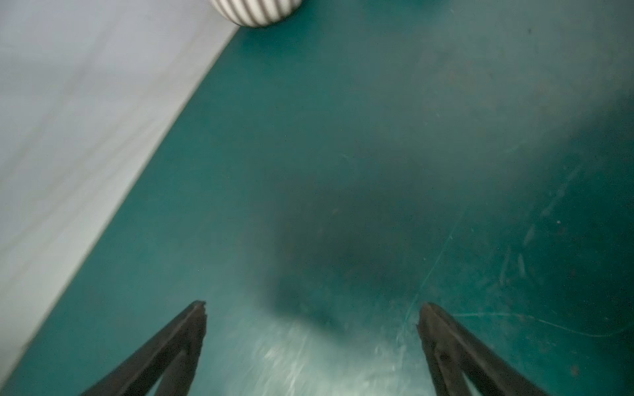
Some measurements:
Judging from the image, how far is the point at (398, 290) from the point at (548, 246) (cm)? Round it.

10 cm

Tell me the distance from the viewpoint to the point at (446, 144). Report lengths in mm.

164 mm

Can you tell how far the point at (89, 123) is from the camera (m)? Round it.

0.18 m

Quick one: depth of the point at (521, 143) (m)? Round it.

0.16 m

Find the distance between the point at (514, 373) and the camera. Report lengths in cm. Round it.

6 cm

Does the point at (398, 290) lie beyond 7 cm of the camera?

yes

